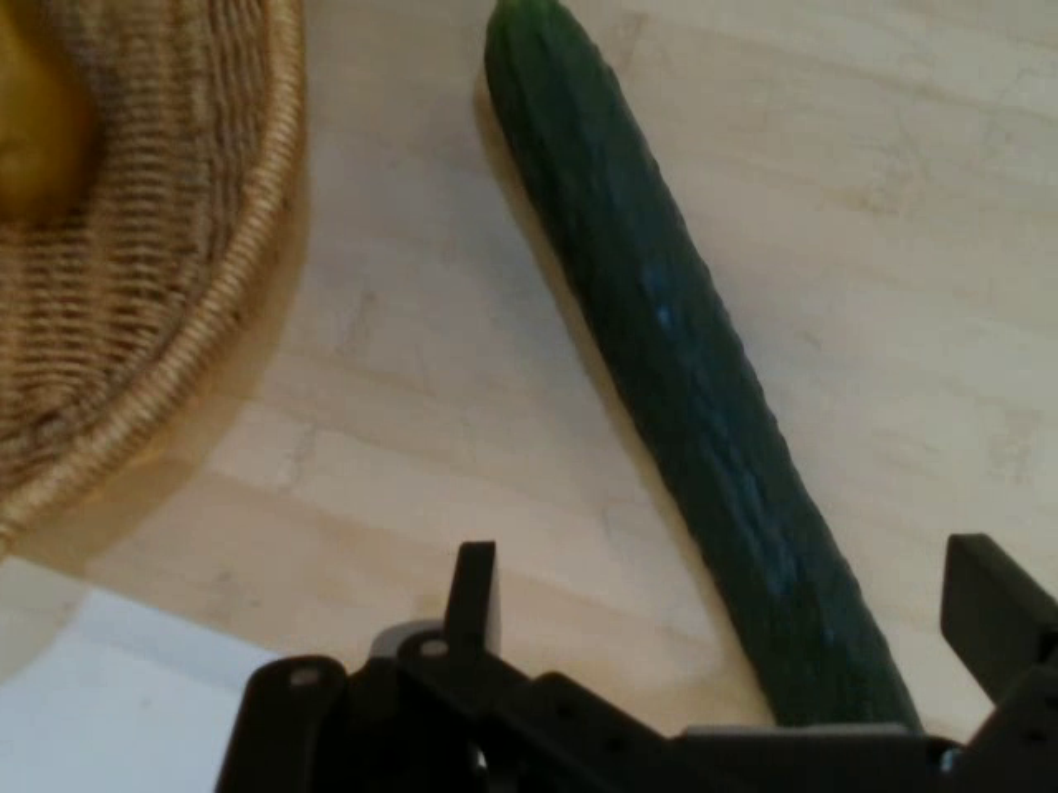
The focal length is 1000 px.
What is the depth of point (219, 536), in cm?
31.4
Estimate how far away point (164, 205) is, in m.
0.318
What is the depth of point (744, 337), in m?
0.308
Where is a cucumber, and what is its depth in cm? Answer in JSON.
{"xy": [688, 387], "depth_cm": 27.8}
